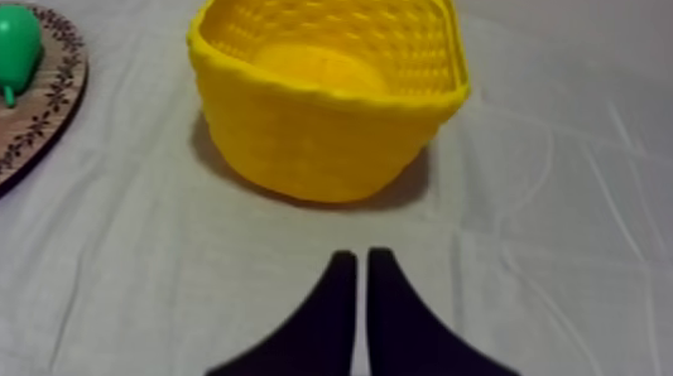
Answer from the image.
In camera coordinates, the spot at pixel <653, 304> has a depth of 34.0 centimeters.
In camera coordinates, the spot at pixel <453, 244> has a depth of 34.5 centimeters.
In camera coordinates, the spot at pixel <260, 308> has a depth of 28.3 centimeters.
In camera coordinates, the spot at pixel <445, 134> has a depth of 42.5 centimeters.
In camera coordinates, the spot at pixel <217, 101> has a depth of 28.5 centimeters.
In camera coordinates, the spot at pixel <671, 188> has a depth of 45.5 centimeters.
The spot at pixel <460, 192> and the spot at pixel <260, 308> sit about 18.6 centimeters from each other.
